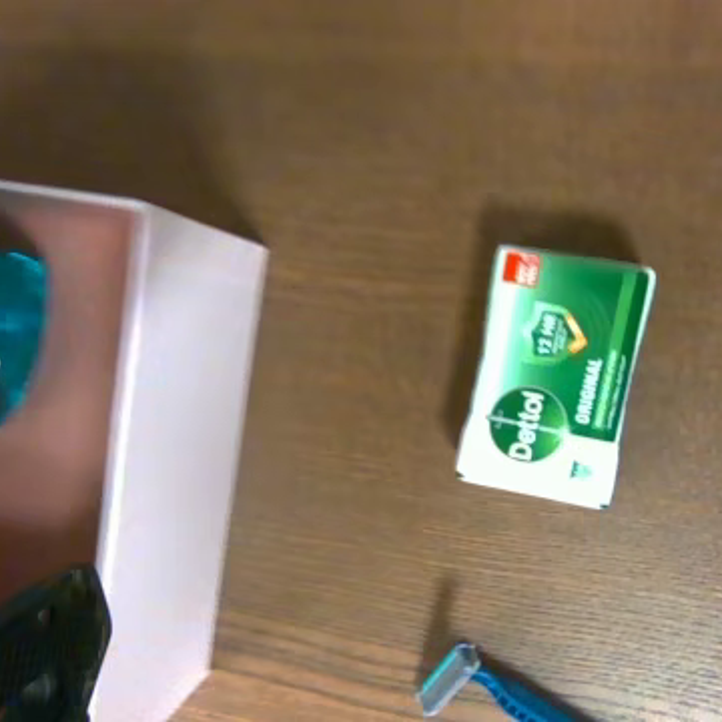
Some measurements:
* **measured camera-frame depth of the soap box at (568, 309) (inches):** 9.1
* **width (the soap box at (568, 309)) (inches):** 2.1
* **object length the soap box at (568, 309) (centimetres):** 8.7
